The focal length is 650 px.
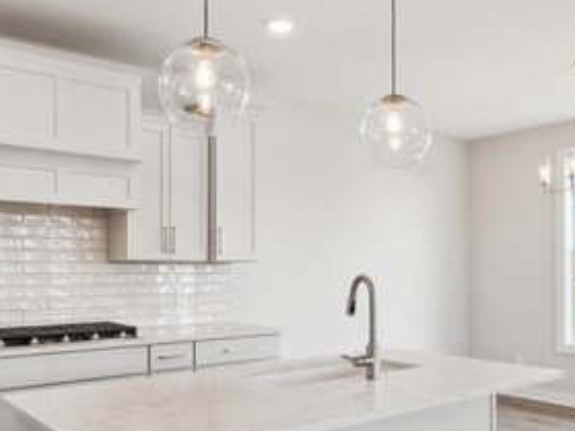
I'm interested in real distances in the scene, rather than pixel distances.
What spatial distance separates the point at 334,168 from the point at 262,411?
3.88 meters

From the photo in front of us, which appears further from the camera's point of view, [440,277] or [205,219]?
[440,277]

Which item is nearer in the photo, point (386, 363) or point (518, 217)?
point (386, 363)

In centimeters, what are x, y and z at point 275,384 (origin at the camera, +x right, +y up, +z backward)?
(-5, -67, -250)

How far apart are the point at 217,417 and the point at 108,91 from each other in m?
2.49

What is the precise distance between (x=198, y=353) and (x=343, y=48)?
2.07 meters

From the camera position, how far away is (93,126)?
369 cm

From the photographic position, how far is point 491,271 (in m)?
6.57

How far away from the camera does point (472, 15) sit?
11.7 ft

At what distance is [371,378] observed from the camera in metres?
2.40

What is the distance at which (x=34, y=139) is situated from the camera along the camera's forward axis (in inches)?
136

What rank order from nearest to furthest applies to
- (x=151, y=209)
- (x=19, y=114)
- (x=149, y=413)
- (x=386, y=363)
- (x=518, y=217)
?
1. (x=149, y=413)
2. (x=386, y=363)
3. (x=19, y=114)
4. (x=151, y=209)
5. (x=518, y=217)

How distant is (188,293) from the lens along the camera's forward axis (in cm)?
457

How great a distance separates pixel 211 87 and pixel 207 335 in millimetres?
2099

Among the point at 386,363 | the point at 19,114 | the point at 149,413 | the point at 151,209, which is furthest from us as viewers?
the point at 151,209

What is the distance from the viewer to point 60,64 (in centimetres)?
360

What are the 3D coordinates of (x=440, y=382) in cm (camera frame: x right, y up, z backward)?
(56, -61, -232)

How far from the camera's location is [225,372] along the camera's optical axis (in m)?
2.47

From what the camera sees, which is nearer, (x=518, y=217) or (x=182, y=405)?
(x=182, y=405)

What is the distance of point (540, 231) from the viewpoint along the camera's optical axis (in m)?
6.16

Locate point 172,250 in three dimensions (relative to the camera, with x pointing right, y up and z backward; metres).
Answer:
(-0.74, -0.23, -4.15)

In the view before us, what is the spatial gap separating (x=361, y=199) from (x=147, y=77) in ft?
7.43

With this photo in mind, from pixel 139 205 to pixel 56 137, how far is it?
62 centimetres
